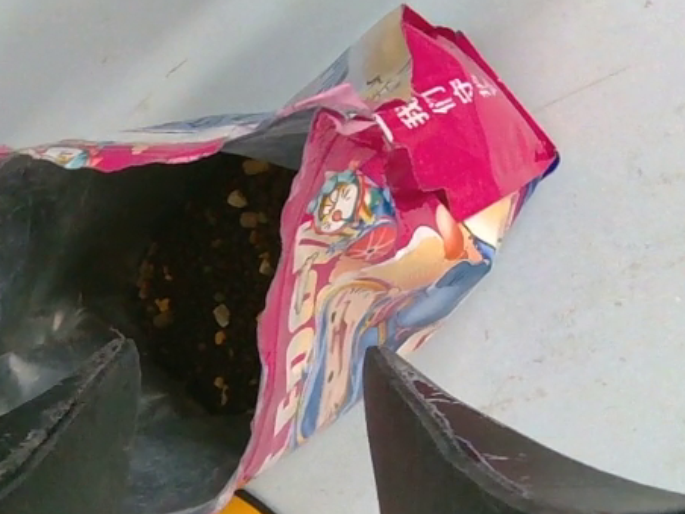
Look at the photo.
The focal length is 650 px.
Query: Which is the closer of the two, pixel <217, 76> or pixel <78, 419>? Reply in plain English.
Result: Of pixel <217, 76> and pixel <78, 419>, the camera is closer to pixel <78, 419>.
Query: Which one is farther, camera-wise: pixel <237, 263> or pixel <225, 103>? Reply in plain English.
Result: Of the pair pixel <237, 263> and pixel <225, 103>, the one farther out is pixel <225, 103>.
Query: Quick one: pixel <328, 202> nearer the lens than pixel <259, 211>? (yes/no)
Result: yes
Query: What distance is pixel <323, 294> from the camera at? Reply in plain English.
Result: The depth at pixel <323, 294> is 23.9 centimeters.
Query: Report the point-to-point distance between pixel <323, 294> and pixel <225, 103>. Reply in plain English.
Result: The distance separating pixel <323, 294> and pixel <225, 103> is roughly 34.7 centimeters.
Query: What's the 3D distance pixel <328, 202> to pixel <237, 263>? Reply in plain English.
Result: The segment joining pixel <328, 202> and pixel <237, 263> has a length of 20.8 centimeters.
